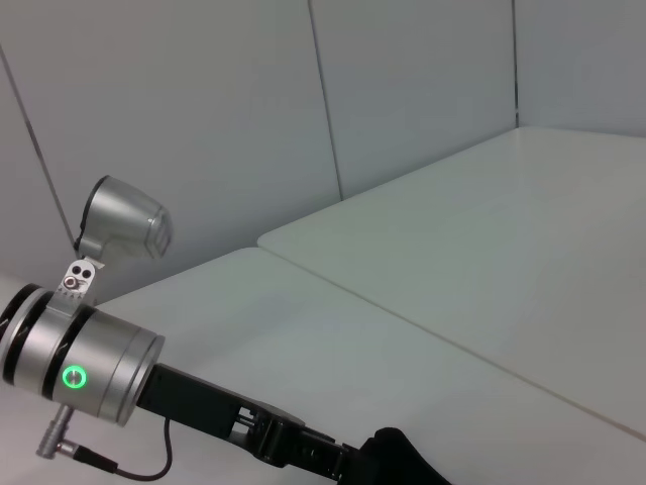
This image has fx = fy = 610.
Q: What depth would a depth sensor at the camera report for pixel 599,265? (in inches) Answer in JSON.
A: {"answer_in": 25.2}
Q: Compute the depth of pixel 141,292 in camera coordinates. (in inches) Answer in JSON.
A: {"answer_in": 30.7}
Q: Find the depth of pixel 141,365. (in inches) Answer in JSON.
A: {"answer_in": 14.2}
